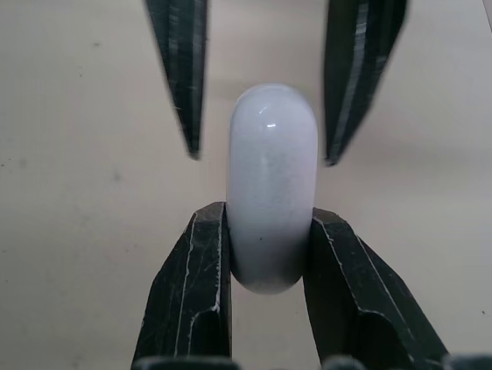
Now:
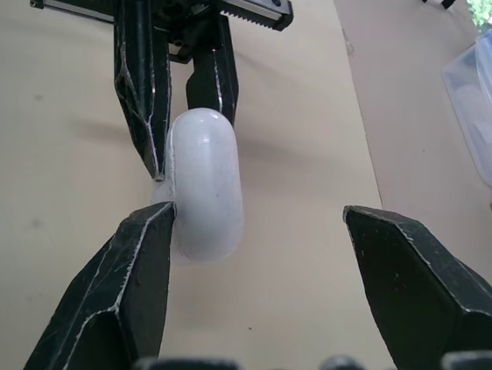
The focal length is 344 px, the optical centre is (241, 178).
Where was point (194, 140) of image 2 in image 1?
moved
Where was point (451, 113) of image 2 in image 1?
out of view
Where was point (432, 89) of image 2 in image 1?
out of view
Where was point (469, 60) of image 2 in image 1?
out of view
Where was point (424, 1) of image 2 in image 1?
out of view
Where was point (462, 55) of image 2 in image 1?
out of view
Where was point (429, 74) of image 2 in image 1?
out of view
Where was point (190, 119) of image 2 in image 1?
moved
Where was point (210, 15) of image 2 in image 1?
out of view
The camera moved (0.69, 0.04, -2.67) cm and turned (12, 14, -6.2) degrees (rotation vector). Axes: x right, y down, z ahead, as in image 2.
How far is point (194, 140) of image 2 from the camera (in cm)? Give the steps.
Match in image 1: it moved, so can't triangulate
Depth ≈ 11.2 cm
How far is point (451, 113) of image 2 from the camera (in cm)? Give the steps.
Match in image 1: out of view, so can't triangulate
Depth ≈ 44.1 cm
